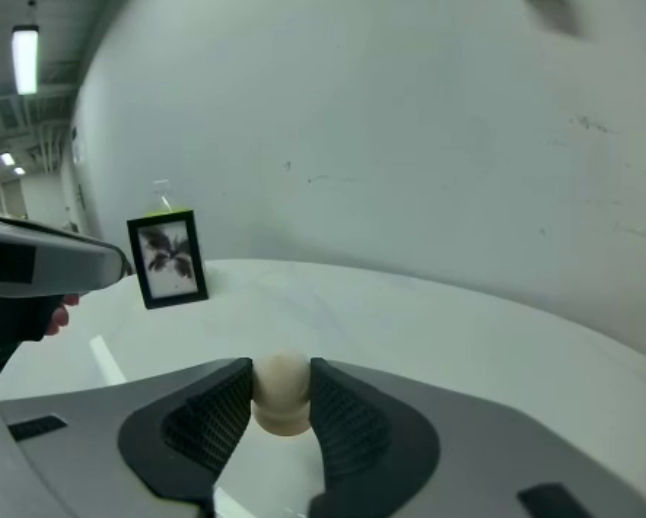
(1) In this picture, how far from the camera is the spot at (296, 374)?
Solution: 0.107 metres.
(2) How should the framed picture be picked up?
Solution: Hold it by the frame's edges
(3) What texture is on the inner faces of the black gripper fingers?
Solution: A grid-like, ridged texture
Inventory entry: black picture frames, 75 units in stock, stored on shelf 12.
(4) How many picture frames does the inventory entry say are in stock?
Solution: The entry says 75 units are in stock.
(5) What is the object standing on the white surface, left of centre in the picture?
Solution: A black picture frame
